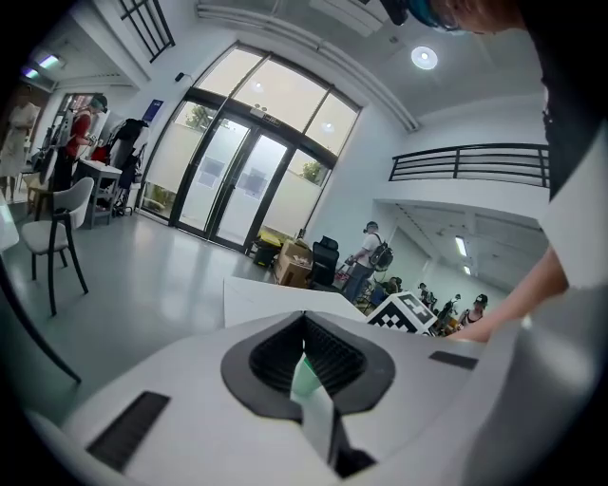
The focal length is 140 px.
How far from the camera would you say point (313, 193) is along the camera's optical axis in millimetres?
3008

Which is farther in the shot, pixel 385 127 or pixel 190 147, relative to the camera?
pixel 385 127

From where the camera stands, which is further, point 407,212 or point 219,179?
point 407,212

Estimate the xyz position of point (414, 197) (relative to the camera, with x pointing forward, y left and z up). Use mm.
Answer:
(2208, -2089, 822)

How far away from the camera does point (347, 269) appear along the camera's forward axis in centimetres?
290.3

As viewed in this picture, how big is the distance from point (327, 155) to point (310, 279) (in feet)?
8.470

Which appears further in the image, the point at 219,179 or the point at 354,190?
the point at 354,190

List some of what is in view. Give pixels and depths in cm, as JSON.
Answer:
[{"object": "table", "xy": [266, 298], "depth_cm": 51.0}]

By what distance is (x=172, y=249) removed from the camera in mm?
1676

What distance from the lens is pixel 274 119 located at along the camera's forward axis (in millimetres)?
2262

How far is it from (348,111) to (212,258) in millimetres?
4381

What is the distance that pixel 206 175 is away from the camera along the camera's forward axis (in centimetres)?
224.2

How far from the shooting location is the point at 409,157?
2.616 metres

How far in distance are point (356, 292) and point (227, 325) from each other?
8.155 feet

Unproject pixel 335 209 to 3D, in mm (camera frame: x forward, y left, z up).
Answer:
(2931, -702, 689)

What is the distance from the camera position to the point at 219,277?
5.799ft

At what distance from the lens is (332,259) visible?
2.215 metres

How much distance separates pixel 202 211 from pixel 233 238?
804 millimetres
